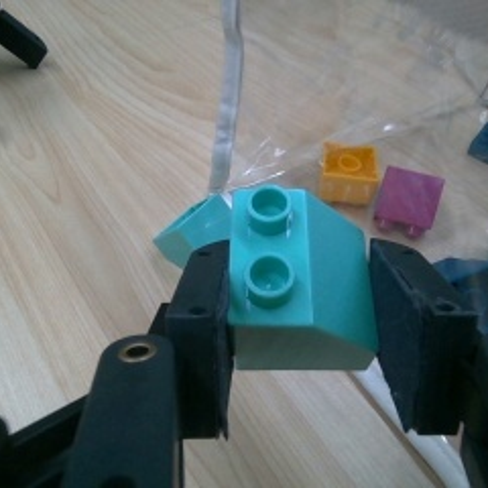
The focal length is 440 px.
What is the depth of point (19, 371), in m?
0.19
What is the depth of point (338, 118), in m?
0.33
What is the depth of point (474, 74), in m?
0.35
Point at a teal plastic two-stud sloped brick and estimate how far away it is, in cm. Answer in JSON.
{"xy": [299, 314], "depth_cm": 8.6}
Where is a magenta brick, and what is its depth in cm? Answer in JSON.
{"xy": [411, 190], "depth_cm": 24.2}
